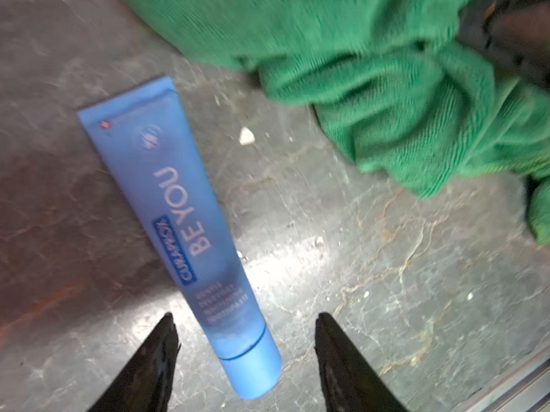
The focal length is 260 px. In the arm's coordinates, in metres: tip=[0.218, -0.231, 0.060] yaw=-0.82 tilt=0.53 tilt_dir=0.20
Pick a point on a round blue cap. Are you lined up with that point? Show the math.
Round blue cap: at (252, 369)
Going straight down, the gripper lands at: (230, 294)
Offset right in the picture ≈ 0.010 m
Offset up in the picture ≈ -0.034 m
Picture right, in the arm's axes = (cos(yaw), sin(yaw)) = (cos(-0.82), sin(-0.82)) = (0.682, -0.731)
Picture up, in the arm's axes = (-sin(yaw), cos(yaw)) = (0.731, 0.682)
Move = offset right * picture right + offset up * picture up = 0.010 * (0.682, -0.731) + (-0.034) * (0.731, 0.682) = (-0.018, -0.030) m
Goal = tip + move = (0.218, -0.231) + (-0.018, -0.030) = (0.200, -0.261) m
Distance to move = sqrt((-0.018)^2 + (-0.030)^2) = 0.035 m
Lined up (within 0.02 m)? 0.035 >= 0.02, so no
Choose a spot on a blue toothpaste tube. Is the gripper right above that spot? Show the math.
Blue toothpaste tube: at (138, 129)
Going straight down, the gripper lands at: (230, 294)
Offset right in the picture ≈ -0.041 m
Offset up in the picture ≈ 0.072 m
Picture right, in the arm's axes = (cos(yaw), sin(yaw)) = (cos(-0.82), sin(-0.82)) = (0.682, -0.731)
Picture up, in the arm's axes = (-sin(yaw), cos(yaw)) = (0.731, 0.682)
Move = offset right * picture right + offset up * picture up = -0.041 * (0.682, -0.731) + 0.072 * (0.731, 0.682) = (0.025, 0.079) m
Goal = tip + move = (0.218, -0.231) + (0.025, 0.079) = (0.243, -0.152) m
Distance to move = sqrt(0.025^2 + 0.079^2) = 0.083 m
Lined up (within 0.02 m)? 0.083 >= 0.02, so no
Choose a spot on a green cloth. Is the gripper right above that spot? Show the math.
Green cloth: at (341, 26)
Going straight down, the gripper lands at: (230, 294)
Offset right in the picture ≈ 0.042 m
Offset up in the picture ≈ 0.109 m
Picture right, in the arm's axes = (cos(yaw), sin(yaw)) = (cos(-0.82), sin(-0.82)) = (0.682, -0.731)
Picture up, in the arm's axes = (-sin(yaw), cos(yaw)) = (0.731, 0.682)
Move = offset right * picture right + offset up * picture up = 0.042 * (0.682, -0.731) + 0.109 * (0.731, 0.682) = (0.108, 0.044) m
Goal = tip + move = (0.218, -0.231) + (0.108, 0.044) = (0.326, -0.187) m
Distance to move = sqrt(0.108^2 + 0.044^2) = 0.117 m
Lined up (within 0.02 m)? 0.117 >= 0.02, so no
